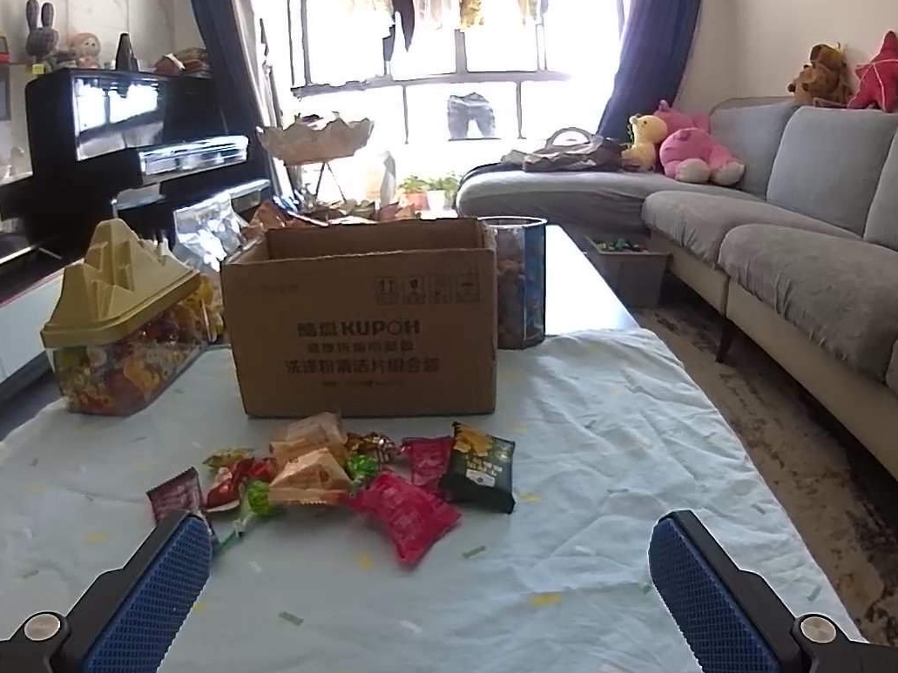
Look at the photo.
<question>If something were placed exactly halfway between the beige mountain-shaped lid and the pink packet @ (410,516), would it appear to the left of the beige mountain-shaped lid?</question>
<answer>No</answer>
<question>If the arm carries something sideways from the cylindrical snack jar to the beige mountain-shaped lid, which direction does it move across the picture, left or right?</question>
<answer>Left</answer>
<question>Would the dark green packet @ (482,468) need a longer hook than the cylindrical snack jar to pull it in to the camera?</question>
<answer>No</answer>
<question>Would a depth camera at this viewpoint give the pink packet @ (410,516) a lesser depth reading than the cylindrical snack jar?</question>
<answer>Yes</answer>
